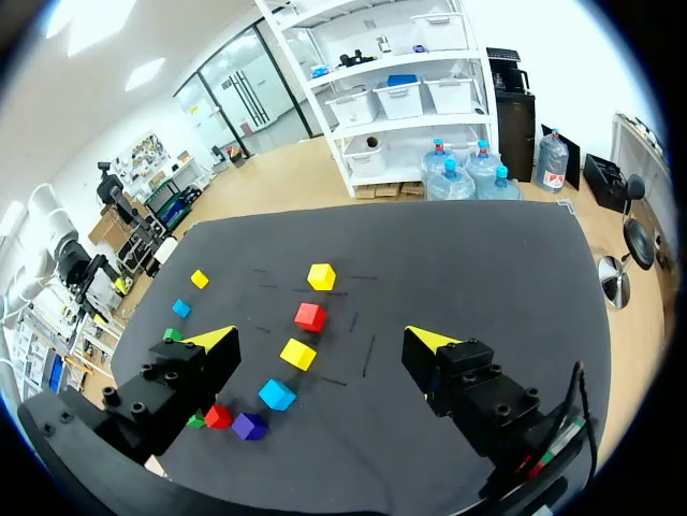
Camera-to-spot at pixel 238,217 range? I need it in metres. Tell me briefly. -> About 0.664m.
Camera-to-spot at pixel 187,334 range? I need it in metres. Tell me briefly. -> About 0.404m.
Camera-to-spot at pixel 137,248 range? I need it in metres. Tell me briefly. -> About 2.676m.
Camera-to-spot at pixel 155,211 range? I need it in metres. Tell me briefly. -> About 3.349m.
Camera-to-spot at pixel 385,106 range? I need it in metres. Tell me briefly. -> About 1.174m.
Camera-to-spot at pixel 295,436 range? I need it in metres. Tell me briefly. -> About 0.211m.
How far is the spot at pixel 166,101 from me, looking through this camera? I need it in metres. Tell me briefly. -> Approximately 3.270m.
